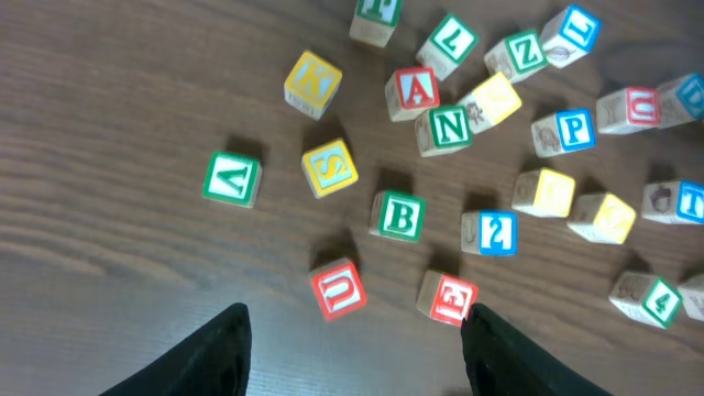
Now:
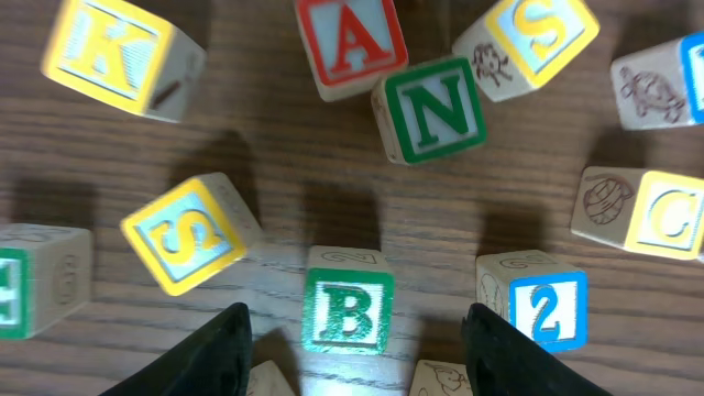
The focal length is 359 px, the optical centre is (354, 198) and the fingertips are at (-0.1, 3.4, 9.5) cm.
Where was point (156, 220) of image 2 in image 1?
[318, 157]
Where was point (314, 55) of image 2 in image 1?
[399, 94]
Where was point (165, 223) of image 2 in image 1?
[322, 159]
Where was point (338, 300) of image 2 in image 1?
[398, 210]
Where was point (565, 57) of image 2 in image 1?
[507, 113]
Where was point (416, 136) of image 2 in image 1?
[440, 136]
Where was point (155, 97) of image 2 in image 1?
[327, 101]
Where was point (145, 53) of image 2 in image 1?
[327, 84]
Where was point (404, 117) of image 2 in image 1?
[436, 126]
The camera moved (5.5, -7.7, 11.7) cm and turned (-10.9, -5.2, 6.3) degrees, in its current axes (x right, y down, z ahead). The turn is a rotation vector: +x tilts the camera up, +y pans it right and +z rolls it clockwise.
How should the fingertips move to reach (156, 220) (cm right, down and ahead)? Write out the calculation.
Match in image 1: (318, 157)
Lens distortion: small
With the camera's turn undone = (318, 157) rotated by (10.9, 5.2, -6.3) degrees = (342, 89)
Disparity in x = 342 - 156 = 186 px
Pixels from centre = 342 - 354 = -12 px
Depth = (focal length * move right - pixels from centre * move ahead) / disparity = (359 * 5.5 - (-12) * 11.7) / 186 = (1974.5 - (-140.4)) / 186 = 2114.9 / 186 = 11.4 cm
Right of the camera = (x - centre x) * depth / focal length = (156 - 354) * 11.4 / 359 = -6.3 cm
Down from the camera = (y - centre y) * depth / focal length = (220 - 198) * 11.4 / 359 = 0.7 cm
Offset = (right, down, depth) - fingertips = (-6.3, 0.7, 11.4) - (-0.1, 3.4, 9.5) = (-6.2, -2.7, 1.9) cm
Between the fingers? no
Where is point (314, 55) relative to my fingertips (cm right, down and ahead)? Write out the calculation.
Match in image 1: (399, 94)
Lens distortion: small
With the camera's turn undone = (399, 94) rotated by (10.9, 5.2, -6.3) degrees = (421, 6)
Disparity in x = 421 - 314 = 107 px
Pixels from centre = 421 - 354 = 67 px
Depth = (focal length * move right - pixels from centre * move ahead) / disparity = (359 * 5.5 - 67 * 11.7) / 107 = (1974.5 - 783.9) / 107 = 1190.6 / 107 = 11.1 cm
Right of the camera = (x - centre x) * depth / focal length = (314 - 354) * 11.1 / 359 = -1.2 cm
Down from the camera = (y - centre y) * depth / focal length = (55 - 198) * 11.1 / 359 = -4.4 cm
Offset = (right, down, depth) - fingertips = (-1.2, -4.4, 11.1) - (-0.1, 3.4, 9.5) = (-1.1, -7.8, 1.6) cm
Between the fingers? no
